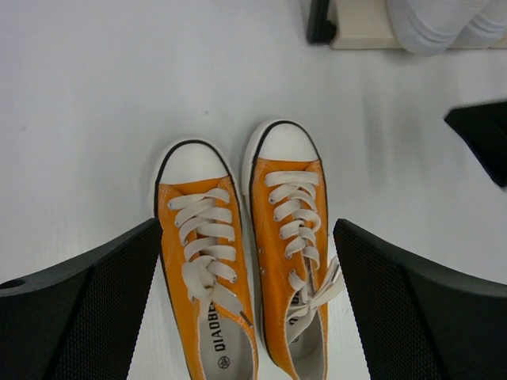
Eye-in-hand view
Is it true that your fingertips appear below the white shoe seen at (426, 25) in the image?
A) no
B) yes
B

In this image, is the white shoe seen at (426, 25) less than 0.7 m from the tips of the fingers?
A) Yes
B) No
A

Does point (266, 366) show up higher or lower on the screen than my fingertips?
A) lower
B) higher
A

